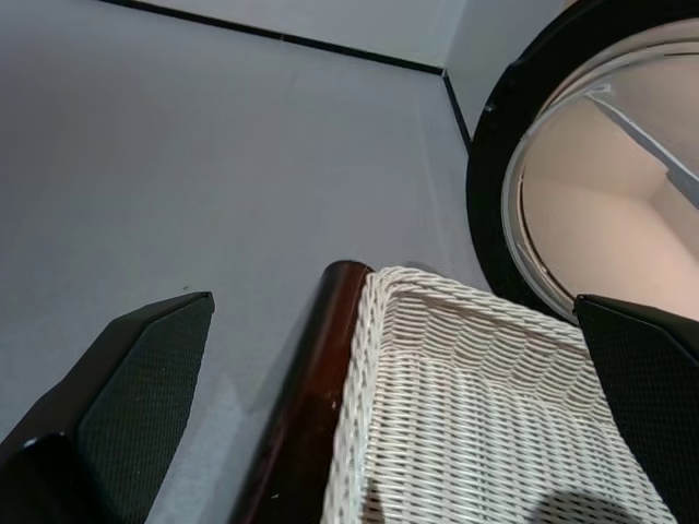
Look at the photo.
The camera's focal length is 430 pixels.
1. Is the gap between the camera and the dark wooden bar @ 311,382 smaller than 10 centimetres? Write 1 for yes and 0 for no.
0
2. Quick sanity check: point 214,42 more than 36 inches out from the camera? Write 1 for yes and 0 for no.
1
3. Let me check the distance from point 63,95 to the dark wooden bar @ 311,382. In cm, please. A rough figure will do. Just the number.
122
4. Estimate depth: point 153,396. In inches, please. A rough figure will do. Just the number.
3
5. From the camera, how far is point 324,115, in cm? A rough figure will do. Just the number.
131
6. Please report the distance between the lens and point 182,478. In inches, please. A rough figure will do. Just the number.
21
